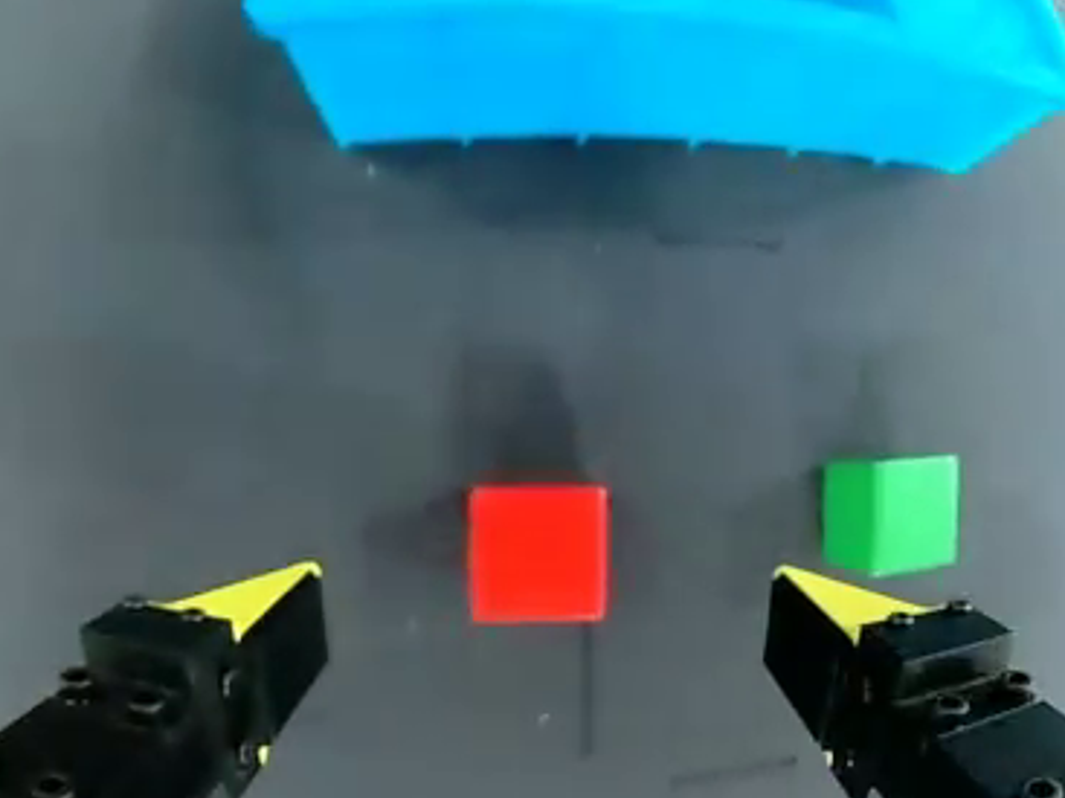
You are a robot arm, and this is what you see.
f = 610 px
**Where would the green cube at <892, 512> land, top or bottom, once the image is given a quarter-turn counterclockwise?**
Top.

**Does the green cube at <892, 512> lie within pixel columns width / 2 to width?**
Yes.

